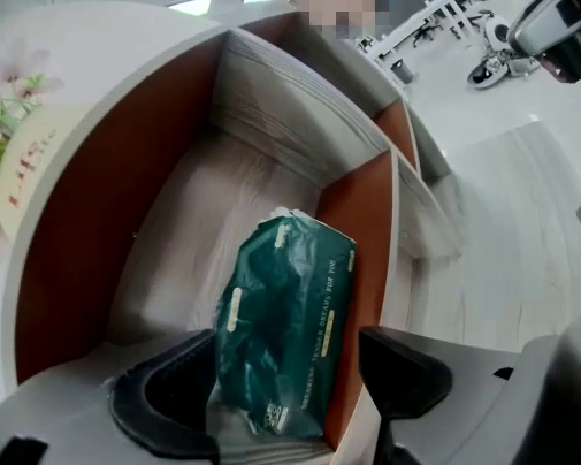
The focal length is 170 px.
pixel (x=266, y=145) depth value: 8.8 in
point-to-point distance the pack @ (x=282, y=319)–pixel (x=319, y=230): 2.8 in
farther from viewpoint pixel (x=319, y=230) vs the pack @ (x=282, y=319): pixel (x=319, y=230)
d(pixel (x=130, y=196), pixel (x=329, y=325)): 7.5 in
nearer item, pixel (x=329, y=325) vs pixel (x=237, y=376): pixel (x=237, y=376)
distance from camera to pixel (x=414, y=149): 8.6 in
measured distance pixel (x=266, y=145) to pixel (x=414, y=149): 8.6 in
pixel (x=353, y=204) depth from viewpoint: 7.6 in
